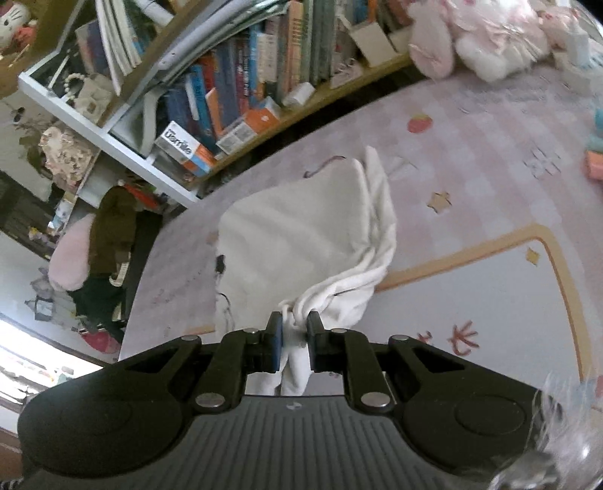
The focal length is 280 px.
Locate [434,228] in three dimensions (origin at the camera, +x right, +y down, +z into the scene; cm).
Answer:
(13.8, -2.3, 24.6)

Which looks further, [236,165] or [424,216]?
[236,165]

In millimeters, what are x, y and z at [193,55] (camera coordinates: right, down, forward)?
(-179, -358, 403)

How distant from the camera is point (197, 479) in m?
0.034

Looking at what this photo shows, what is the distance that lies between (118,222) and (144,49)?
474 mm

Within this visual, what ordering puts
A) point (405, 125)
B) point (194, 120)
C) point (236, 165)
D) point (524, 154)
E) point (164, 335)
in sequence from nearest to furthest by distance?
1. point (524, 154)
2. point (405, 125)
3. point (164, 335)
4. point (194, 120)
5. point (236, 165)

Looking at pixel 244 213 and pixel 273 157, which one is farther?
pixel 273 157

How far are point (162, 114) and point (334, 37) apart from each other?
42.2cm

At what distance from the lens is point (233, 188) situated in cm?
57.9

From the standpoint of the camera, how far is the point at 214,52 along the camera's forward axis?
0.438 metres

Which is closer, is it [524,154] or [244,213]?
[524,154]

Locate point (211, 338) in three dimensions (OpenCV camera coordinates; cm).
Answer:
(-11.4, 12.5, 38.2)

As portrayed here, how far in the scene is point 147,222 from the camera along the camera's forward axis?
2.618 ft

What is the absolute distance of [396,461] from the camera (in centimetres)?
3.9

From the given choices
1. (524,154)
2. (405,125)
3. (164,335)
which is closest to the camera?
(524,154)

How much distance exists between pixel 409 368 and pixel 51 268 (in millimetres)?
1095

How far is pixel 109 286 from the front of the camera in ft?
2.436

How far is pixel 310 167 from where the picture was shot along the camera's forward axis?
1.408 feet

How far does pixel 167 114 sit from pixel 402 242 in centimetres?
61.1

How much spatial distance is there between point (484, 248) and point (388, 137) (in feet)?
0.698

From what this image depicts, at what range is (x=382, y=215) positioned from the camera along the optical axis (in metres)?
0.260

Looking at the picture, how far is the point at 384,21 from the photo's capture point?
334mm

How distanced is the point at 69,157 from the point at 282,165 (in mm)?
597
